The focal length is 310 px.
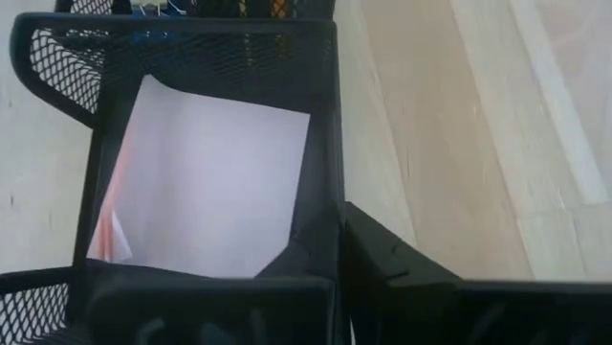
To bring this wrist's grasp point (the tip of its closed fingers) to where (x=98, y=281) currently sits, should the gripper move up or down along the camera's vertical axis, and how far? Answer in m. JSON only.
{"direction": "down", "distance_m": 0.024}

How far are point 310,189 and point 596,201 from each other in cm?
12.4

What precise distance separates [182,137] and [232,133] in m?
0.021

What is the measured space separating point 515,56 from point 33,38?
19.6 cm

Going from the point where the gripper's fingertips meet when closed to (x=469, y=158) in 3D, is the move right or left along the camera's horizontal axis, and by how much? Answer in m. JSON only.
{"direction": "right", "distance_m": 0.062}

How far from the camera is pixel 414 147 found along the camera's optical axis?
0.138 m

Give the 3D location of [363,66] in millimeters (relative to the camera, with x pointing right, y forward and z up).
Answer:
(27, 147, 49)

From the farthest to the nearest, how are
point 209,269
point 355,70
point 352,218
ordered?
1. point 355,70
2. point 209,269
3. point 352,218

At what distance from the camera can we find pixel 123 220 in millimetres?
122

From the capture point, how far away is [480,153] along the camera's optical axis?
138 millimetres

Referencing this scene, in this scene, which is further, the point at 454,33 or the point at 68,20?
the point at 454,33

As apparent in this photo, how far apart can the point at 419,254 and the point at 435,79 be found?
10.4 cm

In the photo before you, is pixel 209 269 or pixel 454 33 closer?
pixel 209 269

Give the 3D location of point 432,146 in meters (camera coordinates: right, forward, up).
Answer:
(0.056, 0.138, 0.011)

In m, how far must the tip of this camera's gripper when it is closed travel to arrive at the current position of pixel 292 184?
0.027

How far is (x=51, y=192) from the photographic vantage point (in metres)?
0.129

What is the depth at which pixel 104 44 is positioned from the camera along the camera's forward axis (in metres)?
0.109

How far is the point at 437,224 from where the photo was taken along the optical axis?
0.429 feet

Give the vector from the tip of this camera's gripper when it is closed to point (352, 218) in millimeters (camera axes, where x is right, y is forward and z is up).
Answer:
(3, -19, 5)

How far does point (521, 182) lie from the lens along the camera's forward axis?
13.5 cm

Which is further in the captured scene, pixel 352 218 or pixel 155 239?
pixel 155 239

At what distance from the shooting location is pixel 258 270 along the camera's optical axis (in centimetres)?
12.0

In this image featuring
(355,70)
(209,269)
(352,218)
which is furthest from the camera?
(355,70)

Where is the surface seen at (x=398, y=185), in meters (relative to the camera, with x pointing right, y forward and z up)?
(0.039, 0.134, -0.006)

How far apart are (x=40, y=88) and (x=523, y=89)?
0.648 feet

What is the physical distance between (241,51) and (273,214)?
0.062 m

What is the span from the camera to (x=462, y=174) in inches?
5.34
